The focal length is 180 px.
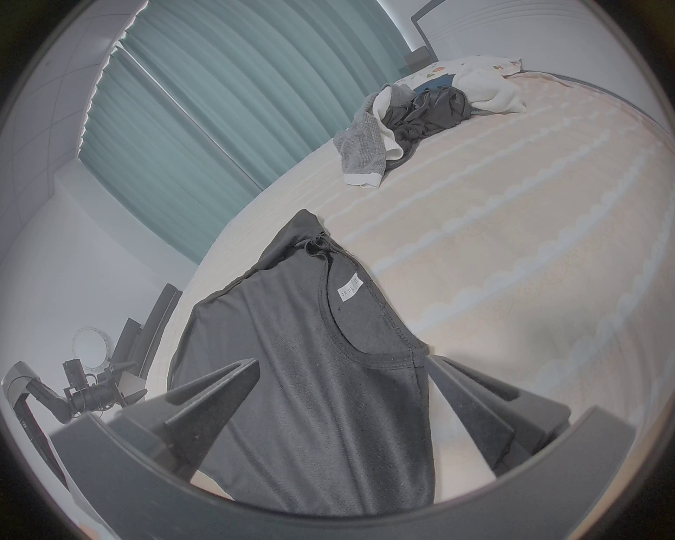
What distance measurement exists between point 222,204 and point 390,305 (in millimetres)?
2108

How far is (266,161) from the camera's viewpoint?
1413mm

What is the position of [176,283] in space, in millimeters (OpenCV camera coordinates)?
(-2138, 184, 1943)

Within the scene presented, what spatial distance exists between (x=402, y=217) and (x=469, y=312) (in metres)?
0.141

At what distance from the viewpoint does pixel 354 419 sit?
0.111 m

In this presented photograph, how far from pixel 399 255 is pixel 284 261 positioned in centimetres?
20.1

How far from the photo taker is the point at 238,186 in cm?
155.4

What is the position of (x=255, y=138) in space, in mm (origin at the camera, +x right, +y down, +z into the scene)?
(-682, -1102, 1249)

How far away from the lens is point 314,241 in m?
0.253

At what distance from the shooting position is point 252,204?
1.127 meters

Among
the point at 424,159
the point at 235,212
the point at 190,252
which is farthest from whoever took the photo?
the point at 190,252

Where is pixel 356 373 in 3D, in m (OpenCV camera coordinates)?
(0.016, 0.083, 0.134)

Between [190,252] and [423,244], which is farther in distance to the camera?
[190,252]

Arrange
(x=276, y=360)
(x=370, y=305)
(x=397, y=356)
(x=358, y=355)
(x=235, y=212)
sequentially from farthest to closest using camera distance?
(x=235, y=212)
(x=276, y=360)
(x=370, y=305)
(x=358, y=355)
(x=397, y=356)

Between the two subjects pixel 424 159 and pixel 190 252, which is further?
pixel 190 252

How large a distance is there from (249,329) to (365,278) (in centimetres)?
20.4

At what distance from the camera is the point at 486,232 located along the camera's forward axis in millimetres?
138

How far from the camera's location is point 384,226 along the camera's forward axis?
0.225 meters

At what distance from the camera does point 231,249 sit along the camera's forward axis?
2.238ft

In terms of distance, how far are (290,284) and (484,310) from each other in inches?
9.23

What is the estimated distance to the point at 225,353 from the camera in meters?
0.265

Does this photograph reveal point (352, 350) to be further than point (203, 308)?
No

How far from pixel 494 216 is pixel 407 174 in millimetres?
169
